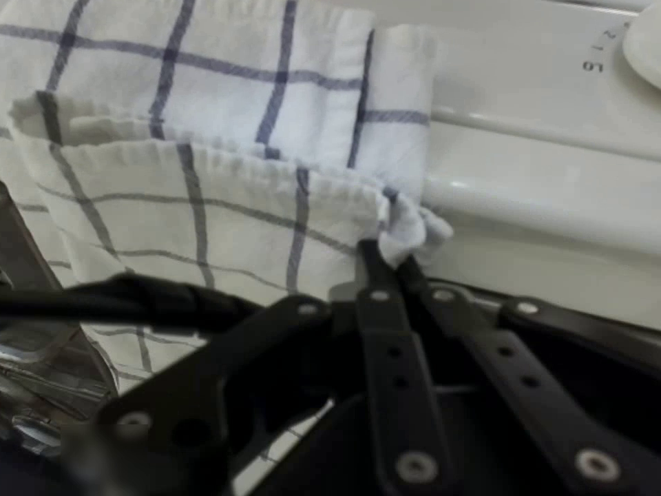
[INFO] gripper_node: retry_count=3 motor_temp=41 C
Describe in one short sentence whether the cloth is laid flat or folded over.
The cloth is folded over and hanging down.
how far is it point column 83, row 365 to the towel seen at column 230, row 199
(in centimetres)
21.8 cm
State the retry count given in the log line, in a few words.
3 retries
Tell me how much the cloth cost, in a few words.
Can't tell from the photo.
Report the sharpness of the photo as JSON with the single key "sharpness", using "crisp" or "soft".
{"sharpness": "soft"}
